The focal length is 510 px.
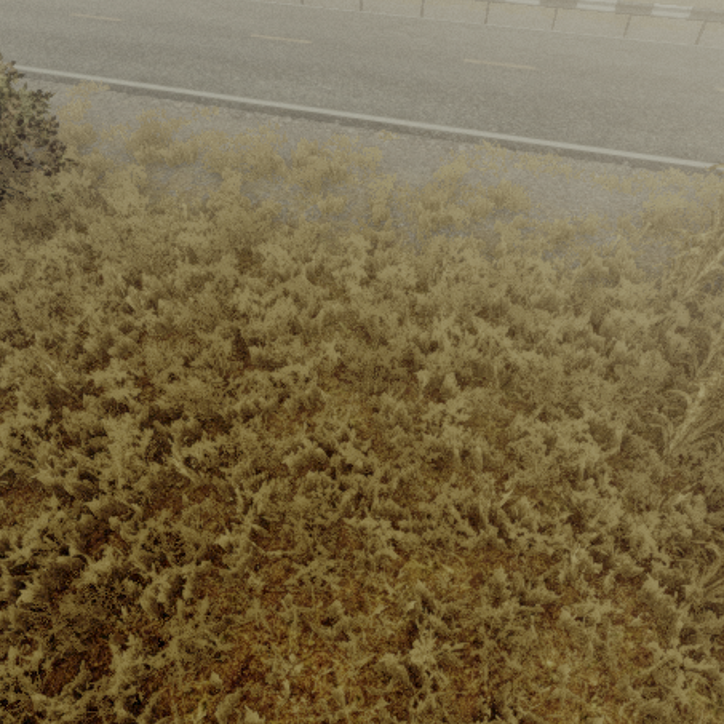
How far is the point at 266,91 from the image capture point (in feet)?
37.8

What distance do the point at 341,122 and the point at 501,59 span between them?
501cm

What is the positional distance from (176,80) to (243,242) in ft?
23.2

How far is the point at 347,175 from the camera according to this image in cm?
927

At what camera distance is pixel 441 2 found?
16699mm

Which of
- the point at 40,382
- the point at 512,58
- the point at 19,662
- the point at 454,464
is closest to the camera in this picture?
the point at 19,662

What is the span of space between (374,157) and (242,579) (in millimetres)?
7418

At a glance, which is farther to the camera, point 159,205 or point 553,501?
point 159,205

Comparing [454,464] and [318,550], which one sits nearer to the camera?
[318,550]

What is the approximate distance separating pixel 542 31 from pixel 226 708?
17.3m

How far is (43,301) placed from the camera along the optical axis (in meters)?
6.93

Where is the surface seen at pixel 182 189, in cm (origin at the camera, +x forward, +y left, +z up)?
(920, 319, 311)

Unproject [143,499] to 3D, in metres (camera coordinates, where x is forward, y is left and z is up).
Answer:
(5.32, 2.22, -1.39)

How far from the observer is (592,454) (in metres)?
5.22

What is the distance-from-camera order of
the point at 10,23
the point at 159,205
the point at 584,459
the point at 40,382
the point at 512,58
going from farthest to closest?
the point at 10,23
the point at 512,58
the point at 159,205
the point at 40,382
the point at 584,459

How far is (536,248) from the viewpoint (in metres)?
7.86

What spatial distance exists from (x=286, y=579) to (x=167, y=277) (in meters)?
4.98

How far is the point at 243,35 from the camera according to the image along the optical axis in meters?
13.8

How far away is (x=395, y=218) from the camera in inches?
335

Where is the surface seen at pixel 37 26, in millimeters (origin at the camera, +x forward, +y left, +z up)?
(14383, 9048, 9408)

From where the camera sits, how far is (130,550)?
16.2 feet

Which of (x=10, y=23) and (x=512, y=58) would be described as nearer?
(x=512, y=58)

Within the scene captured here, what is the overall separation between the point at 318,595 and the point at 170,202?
7007 millimetres
